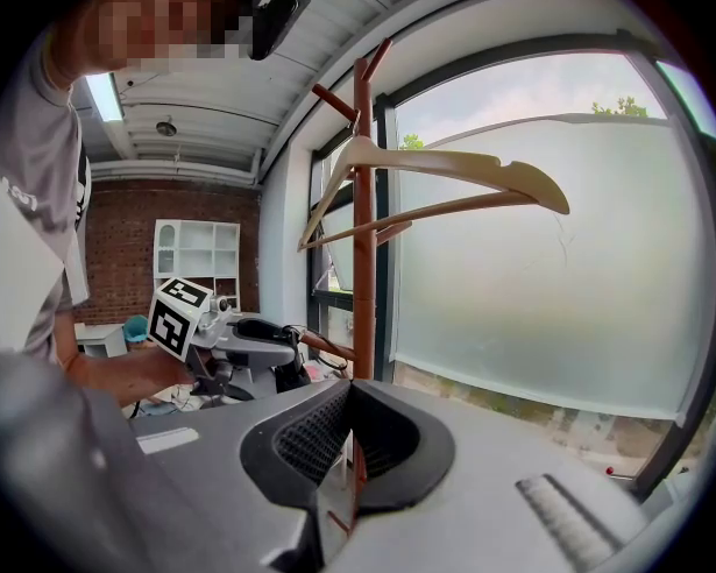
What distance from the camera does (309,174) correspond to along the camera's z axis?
1.623 m

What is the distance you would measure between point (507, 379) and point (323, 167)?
2.287 meters

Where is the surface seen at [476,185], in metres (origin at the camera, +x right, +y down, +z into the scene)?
(0.574, -0.486, 0.694)

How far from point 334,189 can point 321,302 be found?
138.2 centimetres

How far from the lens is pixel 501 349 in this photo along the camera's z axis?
64.6cm

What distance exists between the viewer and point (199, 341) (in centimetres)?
15.2

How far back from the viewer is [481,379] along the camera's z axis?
2.295ft

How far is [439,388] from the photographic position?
887 mm

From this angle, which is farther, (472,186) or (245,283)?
(245,283)

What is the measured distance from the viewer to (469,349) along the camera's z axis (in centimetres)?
75.8

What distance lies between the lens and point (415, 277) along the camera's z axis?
98.7 centimetres

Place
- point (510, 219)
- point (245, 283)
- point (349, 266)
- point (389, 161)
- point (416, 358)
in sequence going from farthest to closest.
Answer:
point (245, 283), point (349, 266), point (416, 358), point (510, 219), point (389, 161)

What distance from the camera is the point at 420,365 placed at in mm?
941

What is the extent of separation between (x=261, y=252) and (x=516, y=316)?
259.5 centimetres

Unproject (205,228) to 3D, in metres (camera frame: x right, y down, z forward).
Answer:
(-1.845, -0.710, 1.674)

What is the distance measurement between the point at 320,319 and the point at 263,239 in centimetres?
131.7

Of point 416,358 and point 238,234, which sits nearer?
point 416,358

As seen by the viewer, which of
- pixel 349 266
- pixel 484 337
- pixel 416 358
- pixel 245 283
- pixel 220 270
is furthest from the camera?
pixel 245 283

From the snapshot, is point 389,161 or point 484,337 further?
point 484,337

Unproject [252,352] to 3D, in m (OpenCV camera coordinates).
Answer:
(-0.123, 0.077, 0.179)

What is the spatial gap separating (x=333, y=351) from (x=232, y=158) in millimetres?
2998

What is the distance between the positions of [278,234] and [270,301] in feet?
2.476

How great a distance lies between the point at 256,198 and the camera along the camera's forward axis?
225.8 cm
